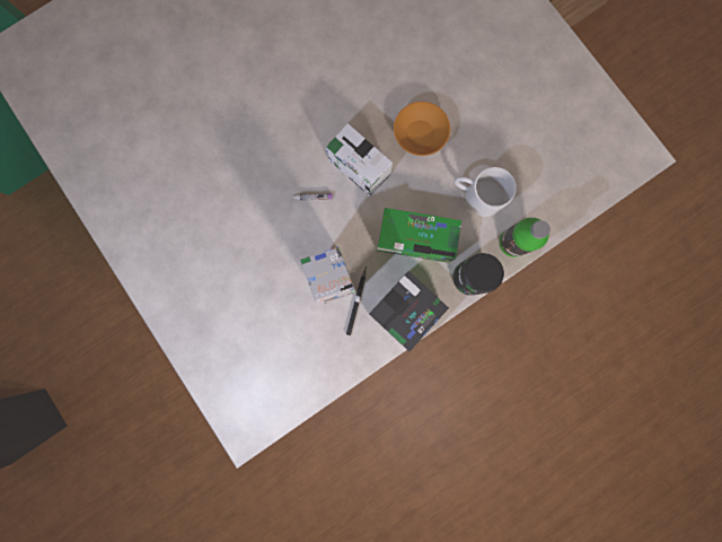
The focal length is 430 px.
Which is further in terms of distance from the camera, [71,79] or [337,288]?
[71,79]

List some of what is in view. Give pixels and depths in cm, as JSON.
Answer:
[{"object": "bottle", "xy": [525, 237], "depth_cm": 78.5}, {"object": "box", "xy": [359, 159], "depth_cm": 84.4}]

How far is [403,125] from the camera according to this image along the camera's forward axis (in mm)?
918

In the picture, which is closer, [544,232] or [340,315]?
[544,232]

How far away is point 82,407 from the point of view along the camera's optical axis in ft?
5.947

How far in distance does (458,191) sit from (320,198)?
29.2cm

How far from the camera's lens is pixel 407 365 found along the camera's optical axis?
5.944ft

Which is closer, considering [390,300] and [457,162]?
[390,300]

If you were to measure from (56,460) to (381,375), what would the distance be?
1.399 m

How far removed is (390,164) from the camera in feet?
2.766

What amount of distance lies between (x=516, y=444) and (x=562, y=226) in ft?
3.963

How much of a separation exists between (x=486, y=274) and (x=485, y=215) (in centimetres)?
16.6

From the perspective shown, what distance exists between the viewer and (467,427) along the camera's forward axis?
1.783 meters

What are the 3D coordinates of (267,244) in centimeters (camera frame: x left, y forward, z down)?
(19.6, 90.7, -5.6)

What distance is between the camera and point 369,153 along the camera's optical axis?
0.845 metres

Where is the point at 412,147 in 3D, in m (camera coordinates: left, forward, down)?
(-0.110, 0.918, -0.264)

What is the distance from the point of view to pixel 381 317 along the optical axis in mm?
823

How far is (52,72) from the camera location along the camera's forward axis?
0.952 m
